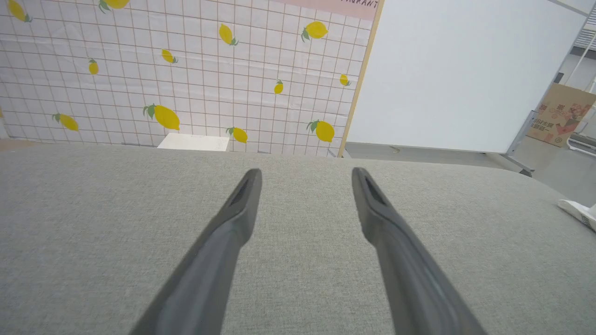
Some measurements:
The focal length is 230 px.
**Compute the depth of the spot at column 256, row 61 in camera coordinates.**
0.768 metres

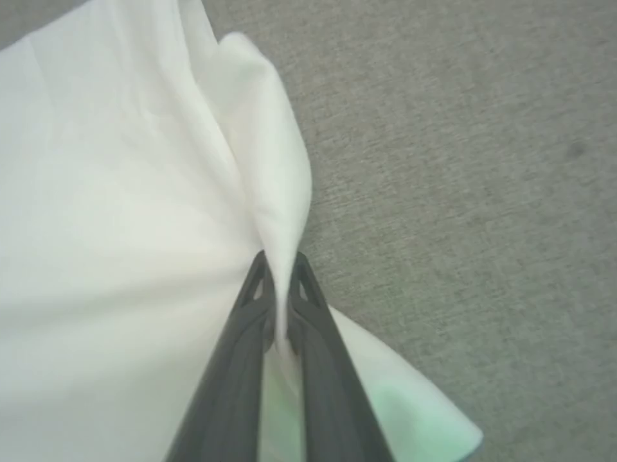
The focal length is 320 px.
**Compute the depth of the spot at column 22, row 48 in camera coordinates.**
0.118 metres

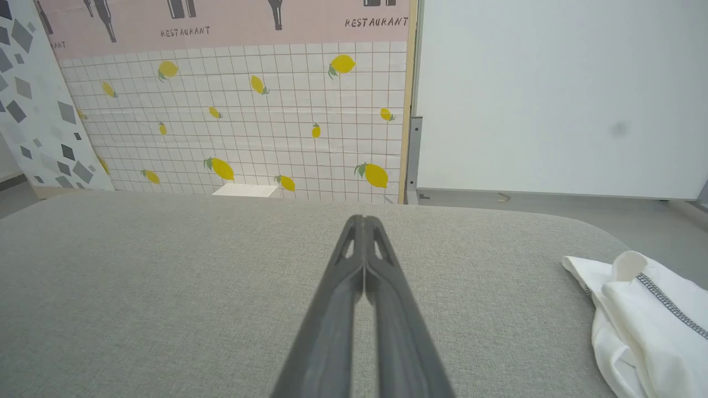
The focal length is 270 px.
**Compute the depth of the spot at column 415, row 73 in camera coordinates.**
0.835 metres

